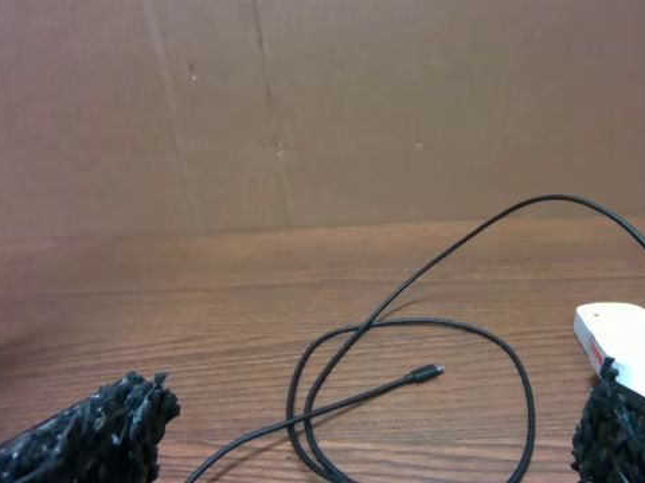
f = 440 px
How deep is the charger seen at (423, 373) relative to the fingertips, in the gripper's pointing direction?
Answer:
approx. 0.203 metres
What is the lateral distance, with direction, from the gripper tips to the charger seen at (423, 373)?
Answer:
0.037 metres right
